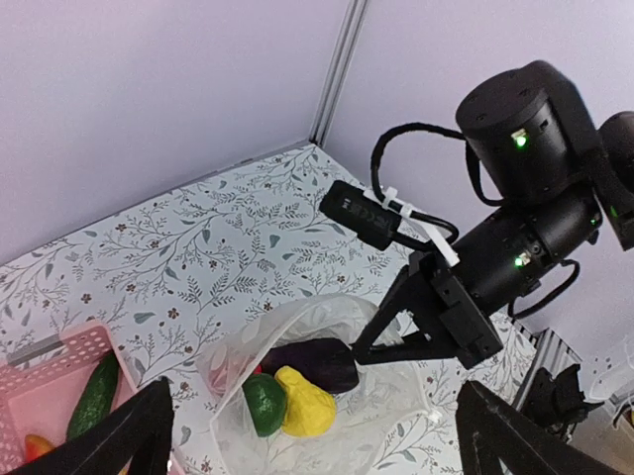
Teleop question: on the wrist feed, do I drive up or down to aim at the pink basket located at (41, 395)? Use a full sentence.
Per the wrist feed, pointing the jaws at the pink basket located at (41, 395) needs a move down.

how much further forward from the fingertips to the pink basket located at (41, 395)
Round it. Use a full sentence.
Ignoring sideways offset, the pink basket located at (41, 395) is ahead of the fingertips along the tool axis by 0.12 m.

Determine the axial distance between the fingertips and the green fruit located at (264, 395). Round it. Use a full sentence.
The forward offset of the green fruit located at (264, 395) from the gripper's fingertips along the approach axis is 0.16 m.

Sideways adjustment for the pink basket located at (41, 395)? Round it. Use a full sentence.
To line the gripper up with the pink basket located at (41, 395), it needs to move 0.36 m left.

what's the forward distance to the bag located at (388, 395) from the fingertips along the approach axis
Round it. Use a full sentence.
Counting only the direction the gripper points, the bag located at (388, 395) is ahead of the jaw tips by 0.24 m.

Which side would I find the green fruit located at (264, 395) on relative to my fingers, left or right? Use a full sentence.
Relative to my fingers, the green fruit located at (264, 395) is on my left.

Relative to the hand, does the bag located at (388, 395) fall on the left or right? Use a full sentence.
The bag located at (388, 395) lies to the gripper's right.

